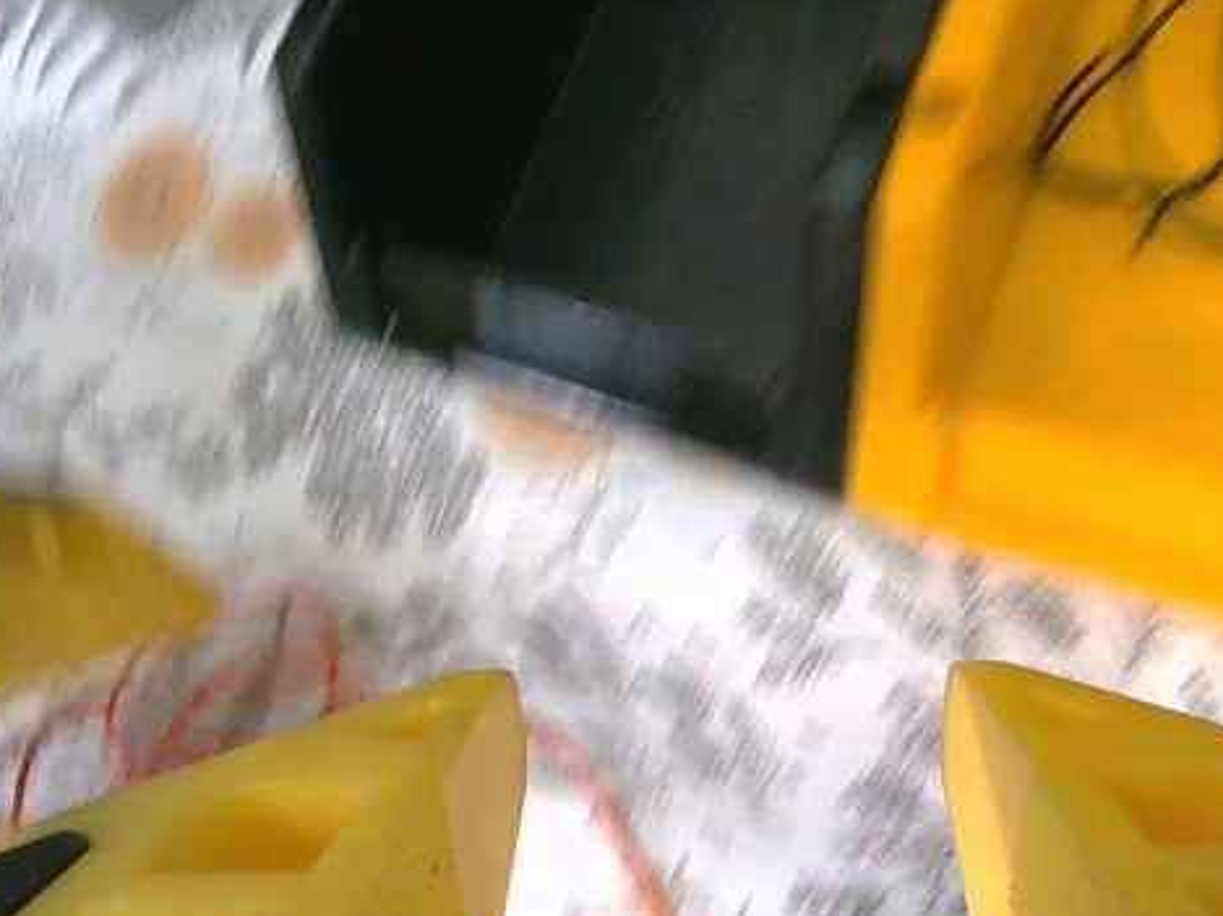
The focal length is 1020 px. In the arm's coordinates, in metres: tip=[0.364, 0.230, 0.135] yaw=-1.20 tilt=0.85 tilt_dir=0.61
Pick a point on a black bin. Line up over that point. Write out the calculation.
Black bin: at (601, 50)
Where the gripper would land: (886, 721)
Offset right in the image ≈ -0.061 m
Offset up in the image ≈ 0.164 m
Image right, in the arm's axes = (cos(yaw), sin(yaw)) = (cos(-1.20), sin(-1.20)) = (0.362, -0.932)
Image up, in the arm's axes = (-sin(yaw), cos(yaw)) = (0.932, 0.362)
Move = offset right × image right + offset up × image up = -0.061 × (0.362, -0.932) + 0.164 × (0.932, 0.362) = (0.131, 0.116) m
Goal = tip + move = (0.364, 0.230) + (0.131, 0.116) = (0.495, 0.346) m
Length of the move = √(0.131² + 0.116²) = 0.175 m
Already lined up (within 0.02 m)? 0.175 ≥ 0.02, so no
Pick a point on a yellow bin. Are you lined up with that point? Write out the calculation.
Yellow bin: at (1203, 340)
Where the gripper would land: (886, 721)
Offset right in the image ≈ 0.070 m
Offset up in the image ≈ 0.069 m
Image right, in the arm's axes = (cos(yaw), sin(yaw)) = (cos(-1.20), sin(-1.20)) = (0.362, -0.932)
Image up, in the arm's axes = (-sin(yaw), cos(yaw)) = (0.932, 0.362)
Move = offset right × image right + offset up × image up = 0.070 × (0.362, -0.932) + 0.069 × (0.932, 0.362) = (0.090, -0.040) m
Goal = tip + move = (0.364, 0.230) + (0.090, -0.040) = (0.454, 0.190) m
Length of the move = √(0.090² + (-0.040)²) = 0.098 m
Lined up (within 0.02 m)? 0.098 ≥ 0.02, so no
